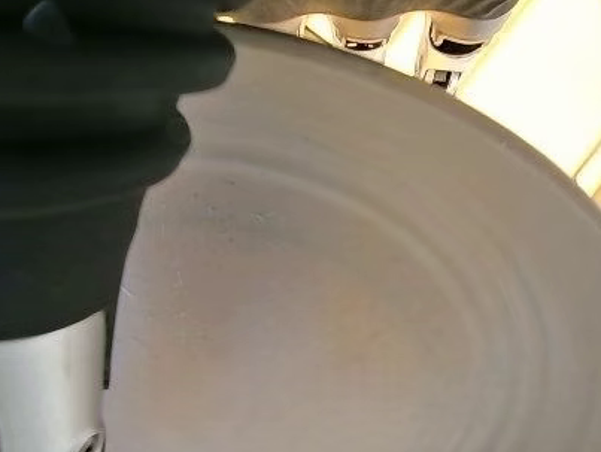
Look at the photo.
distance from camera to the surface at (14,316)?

I'd say 5.9 cm.

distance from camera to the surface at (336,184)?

I'd say 11.9 cm.

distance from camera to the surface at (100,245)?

I'd say 6.2 cm.

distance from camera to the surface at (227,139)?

I'd say 11.1 cm.

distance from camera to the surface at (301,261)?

I'd say 13.6 cm.

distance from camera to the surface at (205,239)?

I'd say 14.7 cm.

